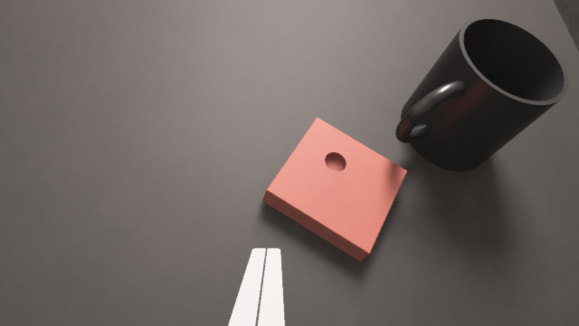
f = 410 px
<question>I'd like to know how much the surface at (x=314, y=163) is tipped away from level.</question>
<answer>0 degrees</answer>
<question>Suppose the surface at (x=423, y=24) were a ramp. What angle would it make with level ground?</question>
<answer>0 degrees</answer>
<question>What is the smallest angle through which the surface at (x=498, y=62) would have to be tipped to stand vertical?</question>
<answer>0 degrees</answer>
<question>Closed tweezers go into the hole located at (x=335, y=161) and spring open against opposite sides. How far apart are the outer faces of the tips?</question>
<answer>0.6 in</answer>
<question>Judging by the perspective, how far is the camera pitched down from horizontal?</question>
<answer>57 degrees</answer>
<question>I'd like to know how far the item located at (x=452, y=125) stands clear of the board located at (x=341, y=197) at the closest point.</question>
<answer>0.6 in</answer>
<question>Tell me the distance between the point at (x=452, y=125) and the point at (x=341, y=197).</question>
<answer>3.7 in</answer>
